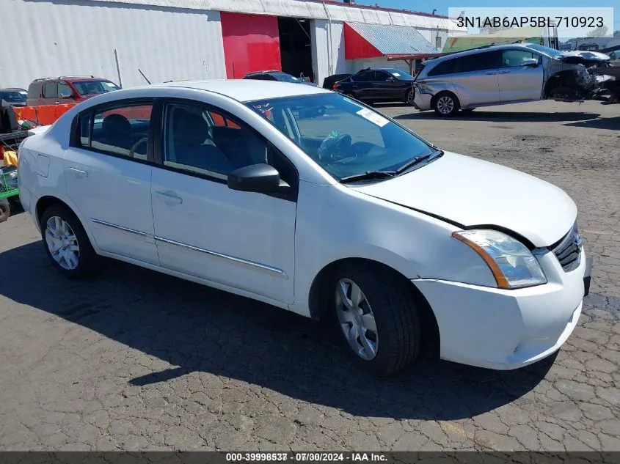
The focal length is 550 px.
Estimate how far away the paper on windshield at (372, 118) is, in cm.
430.5
